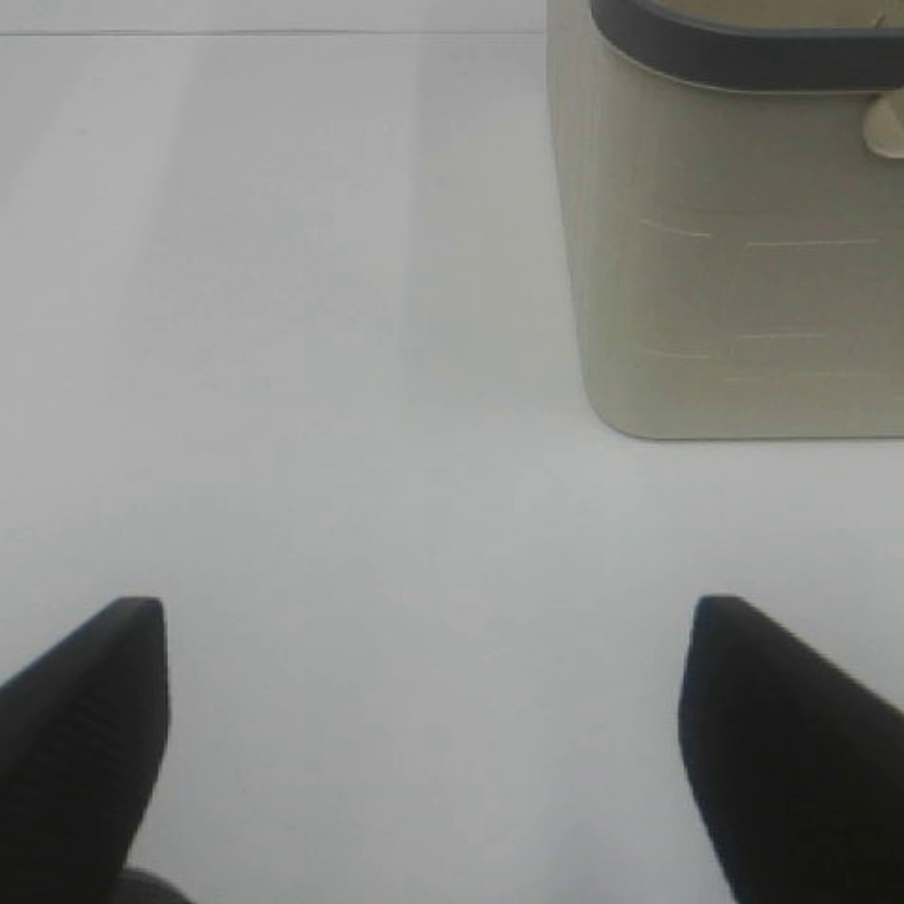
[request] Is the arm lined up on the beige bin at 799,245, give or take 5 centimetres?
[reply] No
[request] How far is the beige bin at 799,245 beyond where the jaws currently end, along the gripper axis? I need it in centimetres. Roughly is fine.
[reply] 21
